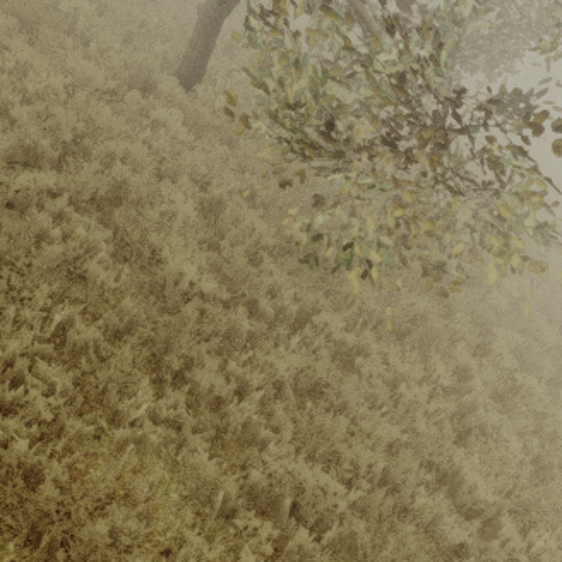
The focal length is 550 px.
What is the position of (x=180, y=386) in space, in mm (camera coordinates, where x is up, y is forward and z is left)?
(-940, 5471, 858)

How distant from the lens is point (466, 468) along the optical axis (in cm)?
574

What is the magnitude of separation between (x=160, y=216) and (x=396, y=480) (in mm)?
3808

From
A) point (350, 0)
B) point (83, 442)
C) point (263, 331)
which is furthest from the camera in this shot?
point (350, 0)

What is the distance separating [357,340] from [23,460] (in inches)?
149

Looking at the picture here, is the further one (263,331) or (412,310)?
(412,310)

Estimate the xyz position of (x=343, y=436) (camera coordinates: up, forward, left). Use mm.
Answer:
(-1376, 5090, -606)

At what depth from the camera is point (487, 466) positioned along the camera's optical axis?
20.0ft

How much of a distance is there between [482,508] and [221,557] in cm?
282

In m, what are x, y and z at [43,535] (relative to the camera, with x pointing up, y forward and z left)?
(-1.59, 4.05, 1.44)

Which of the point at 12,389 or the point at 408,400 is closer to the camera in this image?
the point at 12,389

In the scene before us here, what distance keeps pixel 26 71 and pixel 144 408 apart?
5.09 metres

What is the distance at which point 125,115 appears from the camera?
740cm

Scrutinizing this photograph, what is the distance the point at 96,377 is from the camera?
203 inches

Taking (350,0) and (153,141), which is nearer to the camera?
(350,0)

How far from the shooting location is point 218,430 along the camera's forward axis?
5.21 meters

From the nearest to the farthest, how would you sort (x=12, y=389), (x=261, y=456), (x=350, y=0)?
1. (x=12, y=389)
2. (x=261, y=456)
3. (x=350, y=0)

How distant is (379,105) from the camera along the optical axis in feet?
18.3

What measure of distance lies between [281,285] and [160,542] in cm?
302

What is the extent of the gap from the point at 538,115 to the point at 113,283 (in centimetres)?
413

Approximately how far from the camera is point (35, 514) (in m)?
3.92

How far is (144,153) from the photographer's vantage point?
714 centimetres

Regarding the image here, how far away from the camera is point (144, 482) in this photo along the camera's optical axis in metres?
4.56
